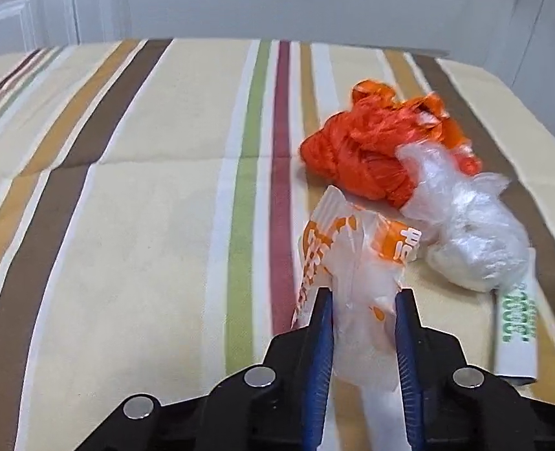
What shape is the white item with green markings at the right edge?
A narrow rectangle
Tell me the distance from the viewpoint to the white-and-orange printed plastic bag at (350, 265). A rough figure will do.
roughly 14 cm
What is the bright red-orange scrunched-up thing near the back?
It looks like a crumpled plastic bag.
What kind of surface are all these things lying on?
They are on a surface covered with a striped cloth.
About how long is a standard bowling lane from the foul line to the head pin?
It is about 18.3 metres, or 60 feet, long.
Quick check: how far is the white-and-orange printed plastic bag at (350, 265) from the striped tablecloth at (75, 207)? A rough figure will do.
roughly 17 cm
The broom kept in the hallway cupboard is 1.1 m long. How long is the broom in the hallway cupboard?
The broom is 1.1 m long.
